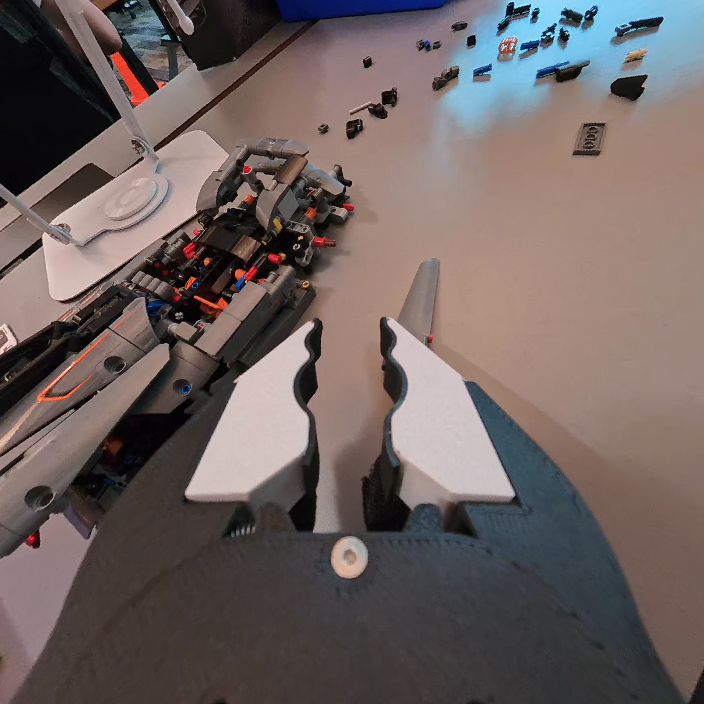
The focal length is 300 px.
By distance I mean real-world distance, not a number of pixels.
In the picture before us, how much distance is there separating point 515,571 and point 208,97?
1.920 ft

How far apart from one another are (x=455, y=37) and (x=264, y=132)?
23.3 centimetres

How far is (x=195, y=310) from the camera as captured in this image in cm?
19.8

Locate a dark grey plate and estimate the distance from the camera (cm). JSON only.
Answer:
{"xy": [588, 137], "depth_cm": 21.4}

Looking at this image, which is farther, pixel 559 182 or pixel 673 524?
pixel 559 182

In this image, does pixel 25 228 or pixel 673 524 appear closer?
pixel 673 524

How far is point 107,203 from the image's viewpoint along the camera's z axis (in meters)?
0.324

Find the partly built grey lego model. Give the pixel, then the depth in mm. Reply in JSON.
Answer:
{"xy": [213, 274], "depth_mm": 201}

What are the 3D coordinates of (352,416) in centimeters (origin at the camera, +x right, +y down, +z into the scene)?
(0.0, 3.6, 16.9)

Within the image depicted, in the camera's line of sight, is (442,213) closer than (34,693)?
No

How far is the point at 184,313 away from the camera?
0.177m

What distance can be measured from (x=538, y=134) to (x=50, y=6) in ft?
2.210

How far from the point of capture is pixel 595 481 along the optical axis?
0.130m

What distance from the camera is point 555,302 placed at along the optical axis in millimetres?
169

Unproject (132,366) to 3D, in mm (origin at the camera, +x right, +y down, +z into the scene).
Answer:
(-108, 7, 145)

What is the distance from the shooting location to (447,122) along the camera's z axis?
263 millimetres

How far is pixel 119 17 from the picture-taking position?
3.886 metres

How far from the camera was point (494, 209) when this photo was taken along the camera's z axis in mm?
209

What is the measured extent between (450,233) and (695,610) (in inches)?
8.34
